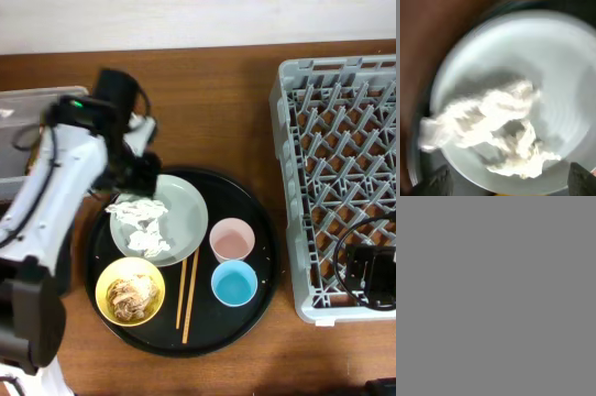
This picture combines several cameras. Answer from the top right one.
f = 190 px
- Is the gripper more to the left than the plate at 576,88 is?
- yes
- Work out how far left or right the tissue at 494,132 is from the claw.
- 1.9 cm to the left, approximately.
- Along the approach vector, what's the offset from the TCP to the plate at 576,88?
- That'd be 12.4 cm.
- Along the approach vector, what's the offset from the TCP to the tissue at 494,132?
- About 10.8 cm, forward only.
